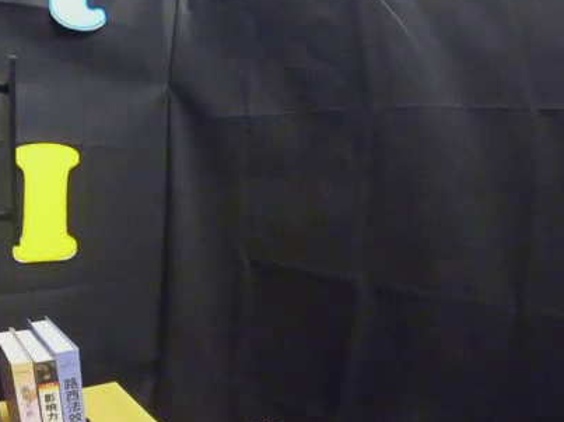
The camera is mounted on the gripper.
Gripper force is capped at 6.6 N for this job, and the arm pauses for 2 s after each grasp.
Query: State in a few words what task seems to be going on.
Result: Possibly handling or arranging books
Query: the surface at (x=157, y=81) vs the surface at (x=35, y=143), which is further away
Result: The surface at (x=157, y=81).
Query: Could you estimate how far the surface at (x=108, y=34) is from the camera, in centimetres?
Result: 100 cm.
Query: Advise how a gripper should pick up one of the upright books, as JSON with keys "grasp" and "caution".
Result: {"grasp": "Grip the book across its thickness, with one finger on each cover, and lift straight up.", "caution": "Avoid knocking over the neighbouring books."}
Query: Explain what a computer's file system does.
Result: A file system organizes how data is stored, named and retrieved on a storage device.
Query: Along the viewing direction, how far away is the black cloth wall at (x=463, y=143), in centimetres?
Result: 76 cm.
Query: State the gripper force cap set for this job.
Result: The gripper force is capped at 6.6 N.
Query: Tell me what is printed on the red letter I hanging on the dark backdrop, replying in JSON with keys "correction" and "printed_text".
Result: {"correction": "The letter I is yellow, not red.", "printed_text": null}
